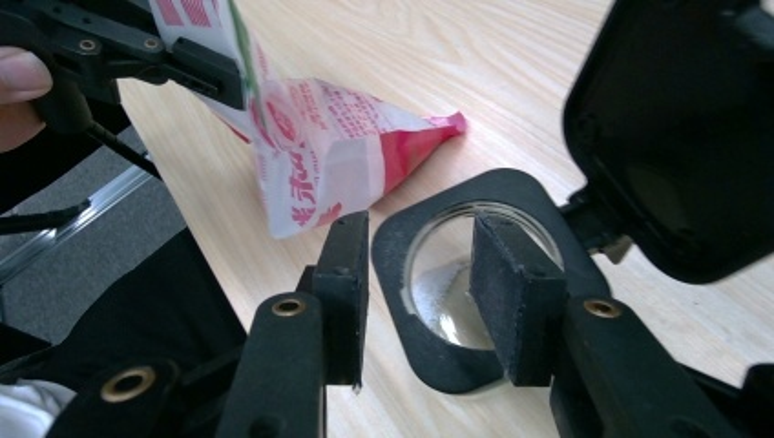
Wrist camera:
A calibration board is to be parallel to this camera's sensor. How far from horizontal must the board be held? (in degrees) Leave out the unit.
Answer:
30
